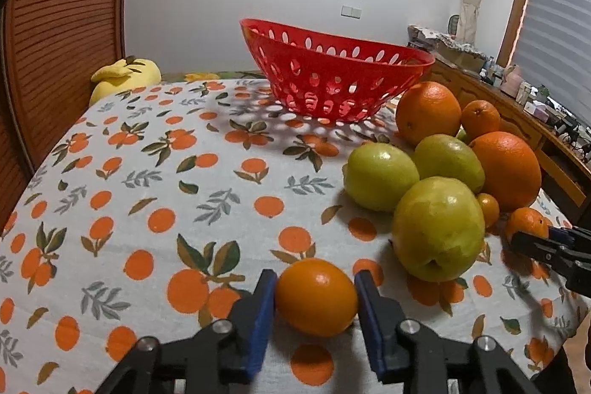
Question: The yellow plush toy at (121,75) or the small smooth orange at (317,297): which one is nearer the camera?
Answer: The small smooth orange.

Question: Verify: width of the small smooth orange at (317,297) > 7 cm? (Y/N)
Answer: N.

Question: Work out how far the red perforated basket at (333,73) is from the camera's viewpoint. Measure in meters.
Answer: About 0.219 m.

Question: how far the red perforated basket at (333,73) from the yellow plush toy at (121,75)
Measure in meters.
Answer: About 0.851 m.

